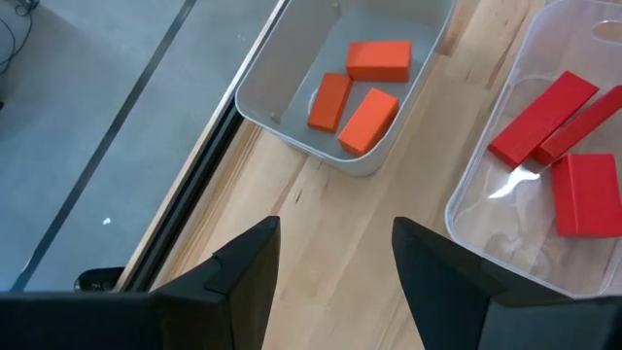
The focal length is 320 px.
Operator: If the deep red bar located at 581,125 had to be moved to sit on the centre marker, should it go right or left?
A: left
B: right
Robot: A
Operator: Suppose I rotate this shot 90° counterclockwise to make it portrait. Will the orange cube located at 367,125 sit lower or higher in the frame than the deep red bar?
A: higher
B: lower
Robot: B
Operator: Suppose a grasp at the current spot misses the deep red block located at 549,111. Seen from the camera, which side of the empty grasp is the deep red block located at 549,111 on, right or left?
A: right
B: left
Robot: A
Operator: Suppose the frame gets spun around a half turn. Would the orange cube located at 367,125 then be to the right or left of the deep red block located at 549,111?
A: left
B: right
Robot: B
